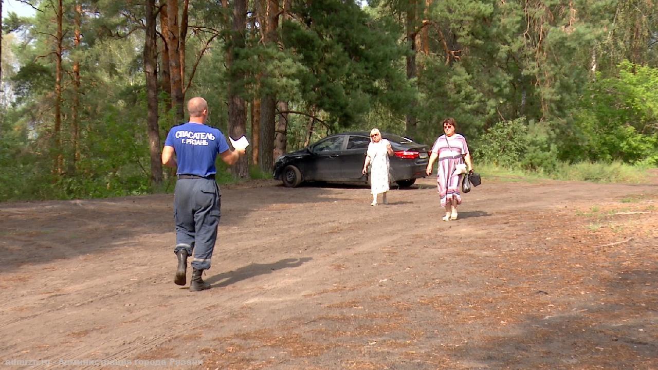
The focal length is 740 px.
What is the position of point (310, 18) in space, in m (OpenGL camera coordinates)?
(-0.74, 6.75, -29.86)

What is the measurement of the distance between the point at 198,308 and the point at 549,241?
231 inches

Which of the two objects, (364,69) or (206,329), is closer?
(206,329)

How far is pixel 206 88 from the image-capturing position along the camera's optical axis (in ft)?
174

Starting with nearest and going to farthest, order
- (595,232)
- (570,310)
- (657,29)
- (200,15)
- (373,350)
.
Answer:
(373,350), (570,310), (595,232), (200,15), (657,29)

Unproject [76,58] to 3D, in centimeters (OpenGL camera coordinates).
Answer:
(-1340, 672, -3912)

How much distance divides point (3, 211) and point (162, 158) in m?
9.75

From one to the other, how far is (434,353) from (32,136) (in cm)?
4491

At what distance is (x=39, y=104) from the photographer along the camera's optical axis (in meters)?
44.6

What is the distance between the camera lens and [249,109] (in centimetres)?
5712

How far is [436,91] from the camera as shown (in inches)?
1553

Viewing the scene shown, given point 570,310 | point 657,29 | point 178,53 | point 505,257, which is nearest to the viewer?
point 570,310

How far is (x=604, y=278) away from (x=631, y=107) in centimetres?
3610

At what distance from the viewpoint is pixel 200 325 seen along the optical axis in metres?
6.46

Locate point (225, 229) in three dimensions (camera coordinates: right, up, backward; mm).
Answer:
(-1911, -834, -13680)

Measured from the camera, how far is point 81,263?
10172mm

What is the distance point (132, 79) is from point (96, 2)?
15848 millimetres

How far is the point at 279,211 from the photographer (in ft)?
55.9

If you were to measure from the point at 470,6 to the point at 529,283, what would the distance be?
98.7ft

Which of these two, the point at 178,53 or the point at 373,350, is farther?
the point at 178,53

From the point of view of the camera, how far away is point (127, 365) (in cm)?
532

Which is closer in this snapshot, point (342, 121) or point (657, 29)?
point (342, 121)

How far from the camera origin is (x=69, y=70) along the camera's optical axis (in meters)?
42.5
